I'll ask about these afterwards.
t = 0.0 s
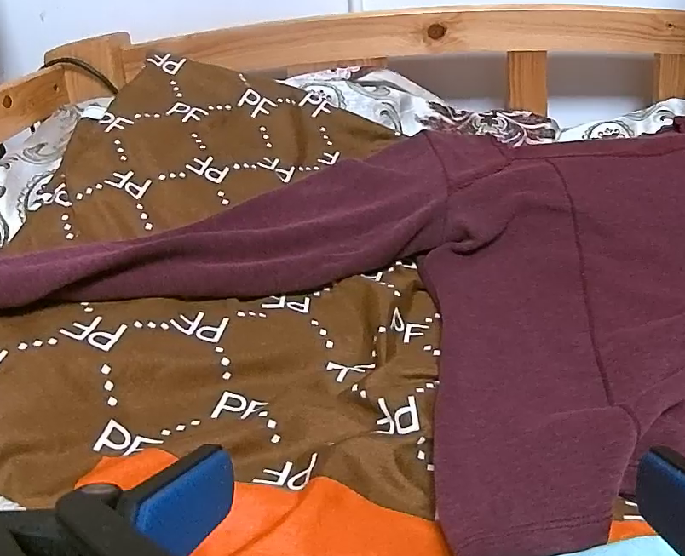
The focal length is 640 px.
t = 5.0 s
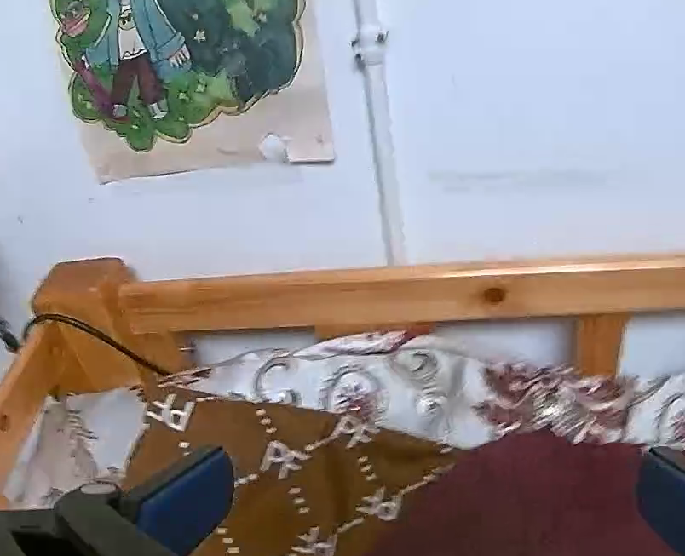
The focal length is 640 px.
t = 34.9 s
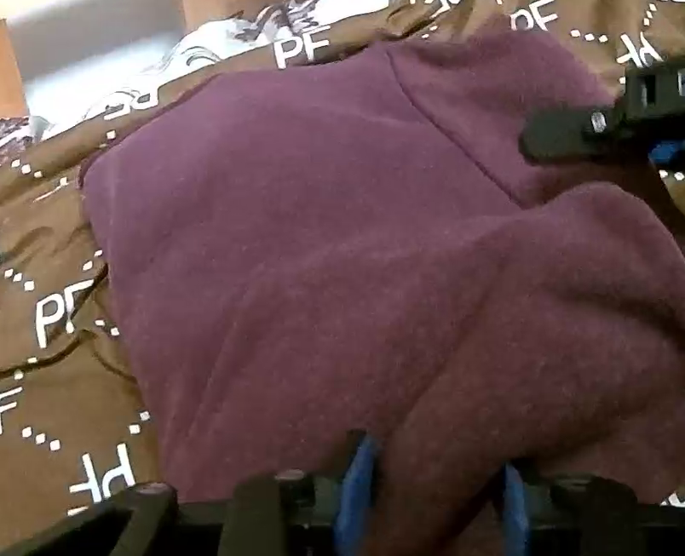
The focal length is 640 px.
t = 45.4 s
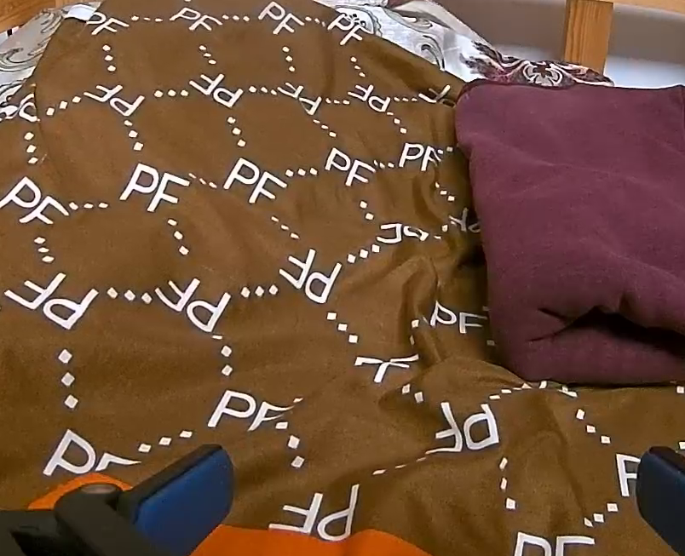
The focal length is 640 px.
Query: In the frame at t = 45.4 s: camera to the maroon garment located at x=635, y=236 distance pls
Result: Approx. 29.8cm
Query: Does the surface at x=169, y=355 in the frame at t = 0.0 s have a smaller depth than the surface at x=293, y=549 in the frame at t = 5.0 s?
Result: Yep
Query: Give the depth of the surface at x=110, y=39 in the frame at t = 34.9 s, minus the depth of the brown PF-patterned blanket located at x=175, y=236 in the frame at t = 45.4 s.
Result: 17.9cm
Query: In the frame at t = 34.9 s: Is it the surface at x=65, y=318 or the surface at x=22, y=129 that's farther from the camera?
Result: The surface at x=22, y=129
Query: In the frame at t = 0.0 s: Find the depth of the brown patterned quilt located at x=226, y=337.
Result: Approx. 39.7cm
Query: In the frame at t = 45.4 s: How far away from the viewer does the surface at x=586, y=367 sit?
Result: Approx. 28.9cm
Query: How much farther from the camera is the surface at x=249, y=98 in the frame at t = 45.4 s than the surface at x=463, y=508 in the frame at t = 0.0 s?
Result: 12.3cm
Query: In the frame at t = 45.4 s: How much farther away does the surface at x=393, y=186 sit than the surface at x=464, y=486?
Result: Approx. 20.0cm
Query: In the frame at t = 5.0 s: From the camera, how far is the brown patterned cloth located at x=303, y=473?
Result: Approx. 51.4cm
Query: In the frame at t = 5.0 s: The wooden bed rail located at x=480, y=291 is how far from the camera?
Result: Approx. 57.2cm
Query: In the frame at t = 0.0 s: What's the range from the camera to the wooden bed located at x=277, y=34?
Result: Approx. 70.3cm
